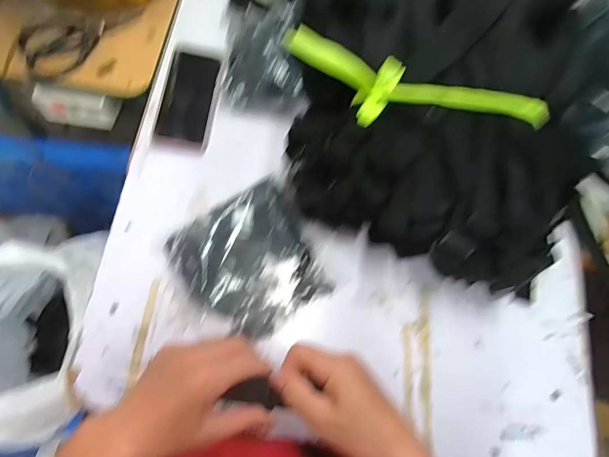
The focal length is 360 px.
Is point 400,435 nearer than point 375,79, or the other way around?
point 400,435

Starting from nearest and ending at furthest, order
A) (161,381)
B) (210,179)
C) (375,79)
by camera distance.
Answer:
(161,381)
(375,79)
(210,179)

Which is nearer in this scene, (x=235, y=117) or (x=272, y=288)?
(x=272, y=288)

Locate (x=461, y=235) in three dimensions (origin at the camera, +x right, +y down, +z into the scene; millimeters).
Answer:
(164, 7, 391)

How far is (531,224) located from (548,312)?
15.1 centimetres

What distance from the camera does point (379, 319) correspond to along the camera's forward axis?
0.457 m

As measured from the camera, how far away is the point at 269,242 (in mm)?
466

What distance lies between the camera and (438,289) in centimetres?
46.3

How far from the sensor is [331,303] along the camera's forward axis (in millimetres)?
456

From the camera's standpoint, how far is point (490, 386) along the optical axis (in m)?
0.439

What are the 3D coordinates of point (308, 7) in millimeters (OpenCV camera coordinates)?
(4, -311, 510)

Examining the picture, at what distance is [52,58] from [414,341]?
24.88 inches

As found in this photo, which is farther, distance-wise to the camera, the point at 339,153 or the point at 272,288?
the point at 272,288

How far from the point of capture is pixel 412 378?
435mm

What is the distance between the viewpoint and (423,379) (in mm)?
436

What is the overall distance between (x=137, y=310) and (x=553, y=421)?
50.0 cm

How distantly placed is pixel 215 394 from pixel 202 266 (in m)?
0.187

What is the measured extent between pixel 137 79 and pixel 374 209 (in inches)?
15.58

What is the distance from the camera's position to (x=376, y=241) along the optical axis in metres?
0.480

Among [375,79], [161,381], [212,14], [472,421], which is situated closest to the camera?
[161,381]

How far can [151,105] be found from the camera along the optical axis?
1.666 feet

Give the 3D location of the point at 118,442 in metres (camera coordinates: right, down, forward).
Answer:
(-0.136, 0.155, 0.256)

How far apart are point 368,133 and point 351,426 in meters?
0.274
